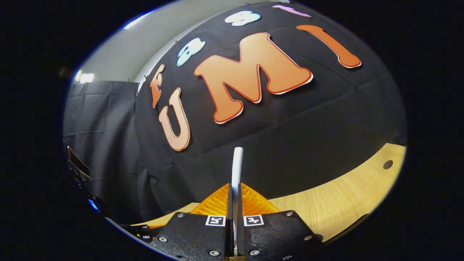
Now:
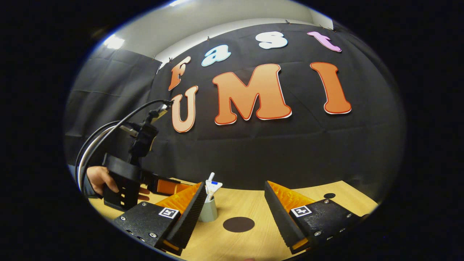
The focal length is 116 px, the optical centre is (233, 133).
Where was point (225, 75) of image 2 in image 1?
[208, 61]
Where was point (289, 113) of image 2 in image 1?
[309, 75]
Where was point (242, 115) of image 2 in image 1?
[249, 98]
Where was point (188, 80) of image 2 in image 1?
[168, 87]
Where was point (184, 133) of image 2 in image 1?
[184, 150]
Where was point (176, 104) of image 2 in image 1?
[164, 118]
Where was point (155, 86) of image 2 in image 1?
[139, 109]
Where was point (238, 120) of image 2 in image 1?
[246, 107]
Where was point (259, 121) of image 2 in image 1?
[276, 98]
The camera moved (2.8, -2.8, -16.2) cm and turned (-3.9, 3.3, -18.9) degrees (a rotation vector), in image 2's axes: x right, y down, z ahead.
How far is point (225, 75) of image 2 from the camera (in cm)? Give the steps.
Same point in image 1: (208, 61)
Lens distortion: too large to triangulate
Estimated depth ≈ 48.8 cm
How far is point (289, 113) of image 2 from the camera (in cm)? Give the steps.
Same point in image 1: (309, 75)
Lens distortion: too large to triangulate
Estimated depth ≈ 38.6 cm
